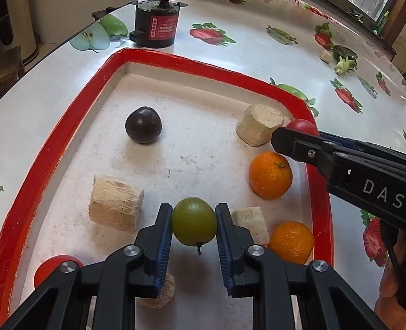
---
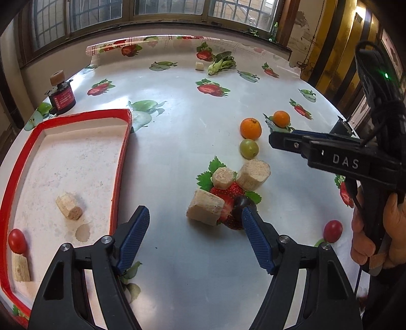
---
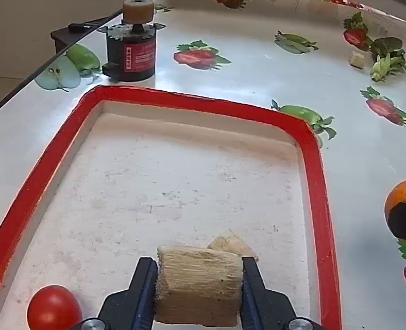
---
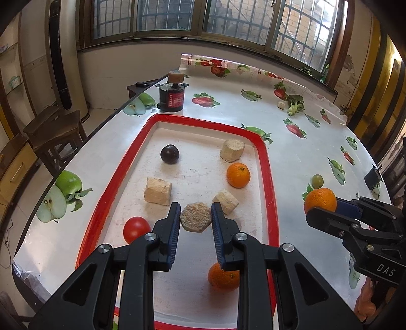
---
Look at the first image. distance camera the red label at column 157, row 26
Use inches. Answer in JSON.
{"value_in": 8.6}

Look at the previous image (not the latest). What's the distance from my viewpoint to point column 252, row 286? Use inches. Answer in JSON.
{"value_in": 3.9}

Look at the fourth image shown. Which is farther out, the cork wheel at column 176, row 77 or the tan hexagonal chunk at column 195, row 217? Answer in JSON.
{"value": "cork wheel"}

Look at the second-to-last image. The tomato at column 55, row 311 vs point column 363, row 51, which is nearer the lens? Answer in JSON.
{"value": "tomato at column 55, row 311"}

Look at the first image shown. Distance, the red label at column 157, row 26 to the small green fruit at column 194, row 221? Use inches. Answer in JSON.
{"value_in": 9.2}

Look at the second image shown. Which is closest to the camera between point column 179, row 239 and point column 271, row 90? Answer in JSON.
{"value": "point column 179, row 239"}

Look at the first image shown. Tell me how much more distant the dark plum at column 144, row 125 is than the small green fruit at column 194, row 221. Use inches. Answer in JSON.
{"value_in": 1.6}

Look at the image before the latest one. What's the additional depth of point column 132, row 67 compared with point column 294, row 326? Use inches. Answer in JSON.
{"value_in": 10.4}

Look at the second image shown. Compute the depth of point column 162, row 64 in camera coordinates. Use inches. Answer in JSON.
{"value_in": 15.8}

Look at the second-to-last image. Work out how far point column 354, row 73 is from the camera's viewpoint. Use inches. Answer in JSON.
{"value_in": 18.2}

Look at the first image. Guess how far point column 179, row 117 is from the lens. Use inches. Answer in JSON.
{"value_in": 7.4}

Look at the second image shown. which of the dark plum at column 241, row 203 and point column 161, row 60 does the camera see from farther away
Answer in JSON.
{"value": "point column 161, row 60"}

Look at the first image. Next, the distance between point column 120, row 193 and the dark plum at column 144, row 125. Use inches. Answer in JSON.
{"value_in": 2.3}

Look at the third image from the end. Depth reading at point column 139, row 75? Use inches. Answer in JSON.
{"value_in": 13.4}

